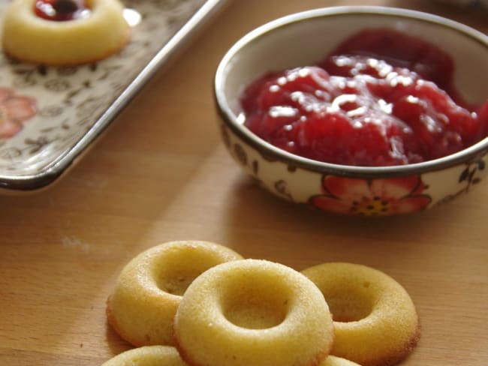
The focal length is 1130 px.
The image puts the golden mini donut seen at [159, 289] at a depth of 53.8 centimeters.
